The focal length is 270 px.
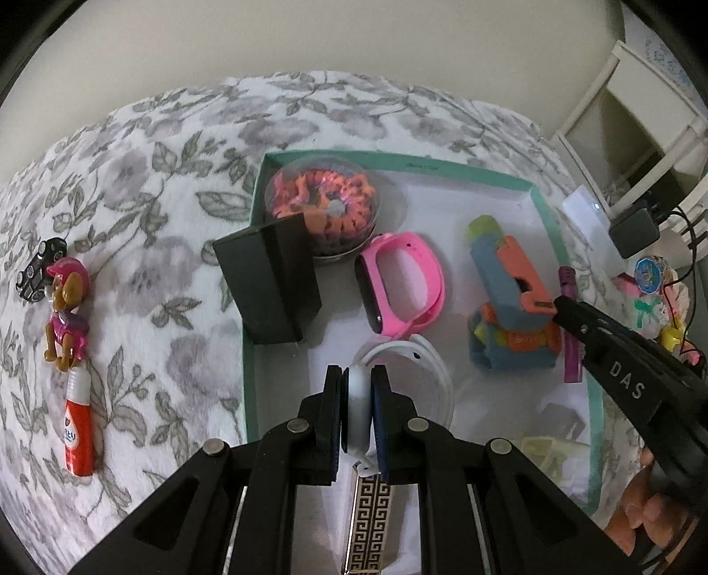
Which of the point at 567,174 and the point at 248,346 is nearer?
the point at 248,346

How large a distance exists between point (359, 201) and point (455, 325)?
0.308ft

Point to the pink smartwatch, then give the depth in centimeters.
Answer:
[398, 283], 16.4 centimeters

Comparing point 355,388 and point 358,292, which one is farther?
point 358,292

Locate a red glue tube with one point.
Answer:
(80,431)

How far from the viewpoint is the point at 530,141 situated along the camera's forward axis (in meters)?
0.278

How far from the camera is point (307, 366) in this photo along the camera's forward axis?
14.1 centimetres

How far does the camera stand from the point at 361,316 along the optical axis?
15.4cm

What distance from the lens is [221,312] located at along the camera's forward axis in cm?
14.6

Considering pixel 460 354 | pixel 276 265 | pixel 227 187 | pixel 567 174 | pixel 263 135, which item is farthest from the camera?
pixel 567 174

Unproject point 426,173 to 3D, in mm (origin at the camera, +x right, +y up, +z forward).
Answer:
(56, 99, 184)

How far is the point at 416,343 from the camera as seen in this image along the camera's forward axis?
132 millimetres

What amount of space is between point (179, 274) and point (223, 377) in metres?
0.074

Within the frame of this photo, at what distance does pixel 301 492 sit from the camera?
117 millimetres

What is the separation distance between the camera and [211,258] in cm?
15.6

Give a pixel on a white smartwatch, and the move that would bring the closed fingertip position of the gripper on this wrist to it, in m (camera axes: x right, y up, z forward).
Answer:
[401,381], offset (0.027, -0.008, 0.015)

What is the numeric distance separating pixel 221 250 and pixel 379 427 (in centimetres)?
8.7

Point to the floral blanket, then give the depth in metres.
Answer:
[146,186], 0.167 metres

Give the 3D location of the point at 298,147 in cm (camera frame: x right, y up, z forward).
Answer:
(-4.6, 13.1, 19.7)

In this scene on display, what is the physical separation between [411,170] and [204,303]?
169 mm

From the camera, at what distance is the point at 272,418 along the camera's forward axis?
0.129m
